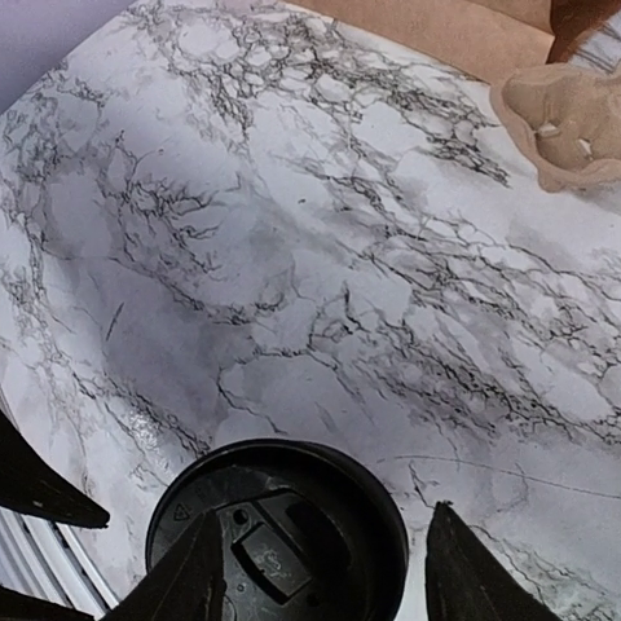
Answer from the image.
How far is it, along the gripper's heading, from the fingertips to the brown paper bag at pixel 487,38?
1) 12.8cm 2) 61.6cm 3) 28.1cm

3)

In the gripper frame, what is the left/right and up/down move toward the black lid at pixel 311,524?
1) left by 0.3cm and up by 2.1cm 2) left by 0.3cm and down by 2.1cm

2)

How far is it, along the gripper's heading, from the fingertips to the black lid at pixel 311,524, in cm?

1.8cm.

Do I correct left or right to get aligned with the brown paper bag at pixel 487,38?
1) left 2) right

2)

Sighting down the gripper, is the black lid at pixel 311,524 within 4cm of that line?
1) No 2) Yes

2)

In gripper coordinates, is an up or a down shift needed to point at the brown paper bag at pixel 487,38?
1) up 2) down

1)

